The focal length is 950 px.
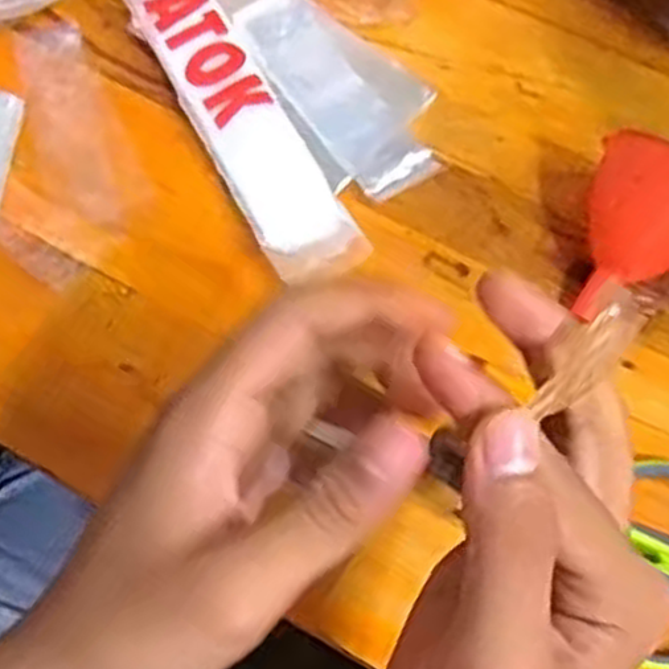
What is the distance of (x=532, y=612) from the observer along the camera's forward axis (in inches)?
8.80

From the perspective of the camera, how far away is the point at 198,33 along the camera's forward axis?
1.489ft

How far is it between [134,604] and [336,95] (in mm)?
290

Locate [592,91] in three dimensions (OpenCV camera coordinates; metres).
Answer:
(0.110, -0.104, 0.478)

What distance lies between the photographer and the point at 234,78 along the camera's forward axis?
446 millimetres

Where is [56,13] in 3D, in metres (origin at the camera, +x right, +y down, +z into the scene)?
(-0.133, -0.150, 0.463)

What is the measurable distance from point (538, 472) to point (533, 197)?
0.795 ft

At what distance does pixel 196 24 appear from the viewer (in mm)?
456

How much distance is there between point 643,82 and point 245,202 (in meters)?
0.191

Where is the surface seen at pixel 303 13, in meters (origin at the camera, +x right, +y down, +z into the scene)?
(-0.018, -0.145, 0.476)

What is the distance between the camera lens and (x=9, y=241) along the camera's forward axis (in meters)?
0.414

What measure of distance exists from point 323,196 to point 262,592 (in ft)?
0.784

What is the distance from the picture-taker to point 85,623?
232 millimetres

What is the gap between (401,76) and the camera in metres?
0.468

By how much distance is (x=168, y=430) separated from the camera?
0.811 ft

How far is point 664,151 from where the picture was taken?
0.417 metres
